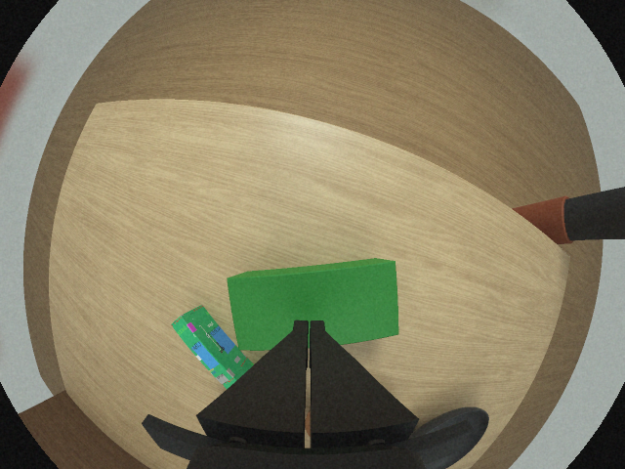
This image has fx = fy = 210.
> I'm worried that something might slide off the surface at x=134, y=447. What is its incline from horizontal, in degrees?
Roughly 0°
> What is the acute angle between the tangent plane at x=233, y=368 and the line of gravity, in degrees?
Roughly 1°
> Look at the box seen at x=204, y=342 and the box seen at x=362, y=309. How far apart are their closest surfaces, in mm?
Roughly 32 millimeters
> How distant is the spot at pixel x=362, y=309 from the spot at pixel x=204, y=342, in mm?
Roughly 141 millimeters
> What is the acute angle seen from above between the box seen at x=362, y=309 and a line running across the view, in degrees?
Roughly 6°
